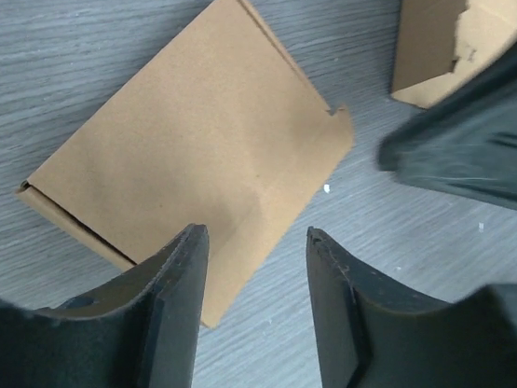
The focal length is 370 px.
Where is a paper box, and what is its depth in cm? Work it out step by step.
Pixel: (221, 138)
Edges: (110, 262), (304, 74)
Apparent span = sqrt((304 - 110)^2 + (262 - 74)^2) = 270 px
Real span ≈ 13.3 cm
Depth = focal length * real span / apparent span = 370 * 13.3 / 270 = 18.2 cm
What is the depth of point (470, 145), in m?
0.13
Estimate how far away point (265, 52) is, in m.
0.18
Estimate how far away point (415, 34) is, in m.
0.24
